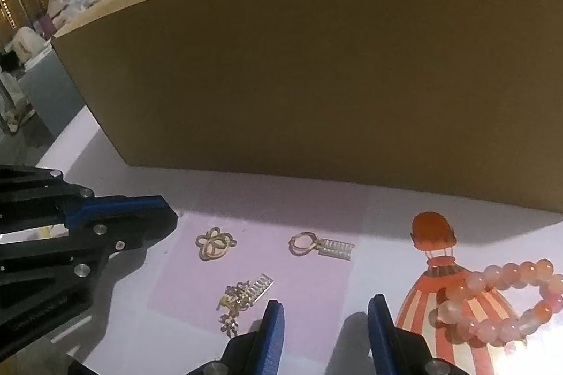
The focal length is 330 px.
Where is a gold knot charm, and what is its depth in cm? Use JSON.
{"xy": [215, 244], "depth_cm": 16.3}
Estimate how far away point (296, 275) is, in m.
0.149
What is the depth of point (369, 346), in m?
0.128
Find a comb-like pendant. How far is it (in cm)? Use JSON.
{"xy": [321, 244], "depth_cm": 15.6}
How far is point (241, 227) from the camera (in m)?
0.168
